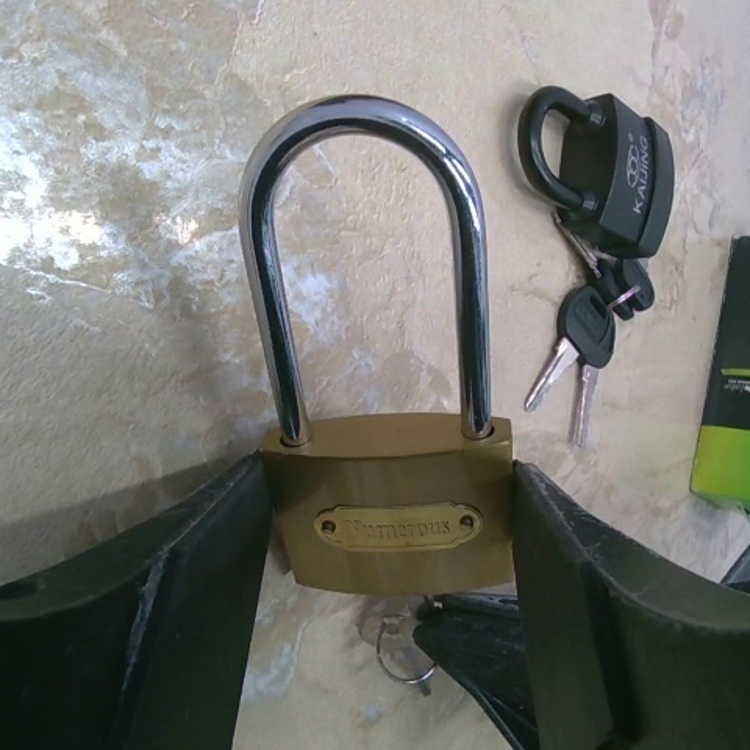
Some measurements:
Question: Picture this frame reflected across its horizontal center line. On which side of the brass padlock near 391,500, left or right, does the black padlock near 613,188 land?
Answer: right

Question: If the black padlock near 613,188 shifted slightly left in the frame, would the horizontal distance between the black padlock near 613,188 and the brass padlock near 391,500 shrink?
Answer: yes

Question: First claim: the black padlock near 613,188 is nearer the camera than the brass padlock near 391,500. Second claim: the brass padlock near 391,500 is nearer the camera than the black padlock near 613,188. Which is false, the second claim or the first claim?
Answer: the first claim

